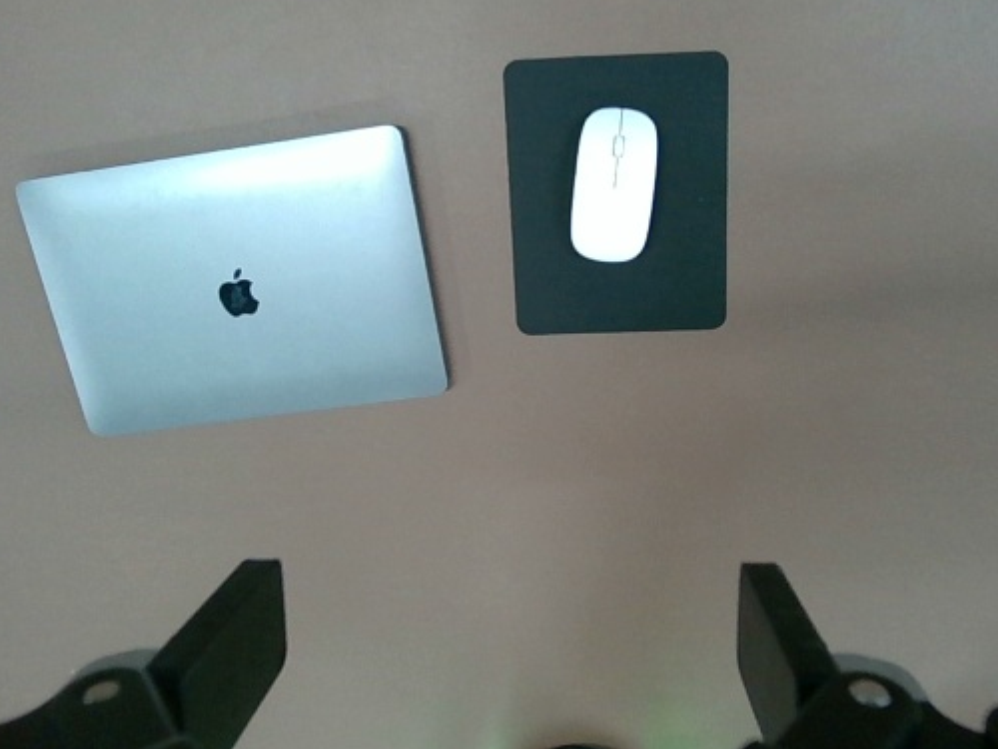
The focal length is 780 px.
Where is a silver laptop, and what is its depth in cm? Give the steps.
Pixel: (240, 282)
Opposite edges: (54, 315), (423, 258)
Size in the image = √((423 - 54)² + (315 - 258)²) = 373 px
Actual size ≈ 30.4 cm
Depth = focal length × actual size / size in the image = 780 × 30.4 / 373 = 63.6 cm
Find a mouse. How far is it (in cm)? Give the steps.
Pixel: (617, 160)
Opposite edges: (605, 260), (623, 109)
Size in the image = √((623 - 605)² + (260 - 109)²) = 152 px
Actual size ≈ 11.0 cm
Depth = focal length × actual size / size in the image = 780 × 11.0 / 152 = 56.4 cm
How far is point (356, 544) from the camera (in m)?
0.665
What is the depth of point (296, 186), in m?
0.583
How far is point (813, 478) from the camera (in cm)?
64.1
